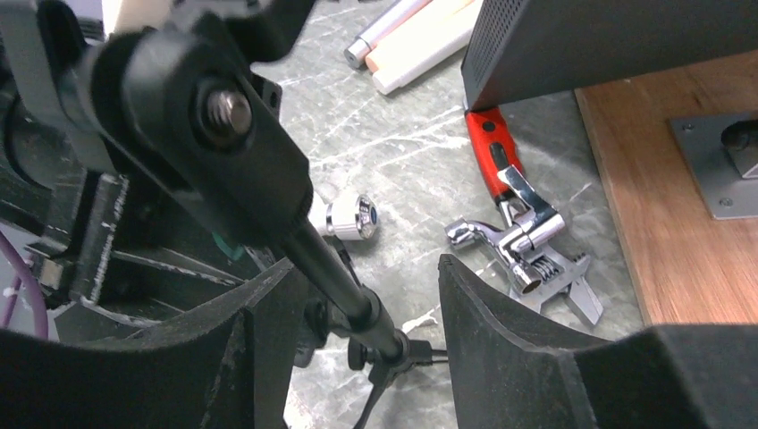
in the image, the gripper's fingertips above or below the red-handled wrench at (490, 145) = below
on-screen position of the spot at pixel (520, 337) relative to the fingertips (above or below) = below
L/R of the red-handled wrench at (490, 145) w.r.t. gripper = right
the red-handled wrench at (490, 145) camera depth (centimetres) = 35.5
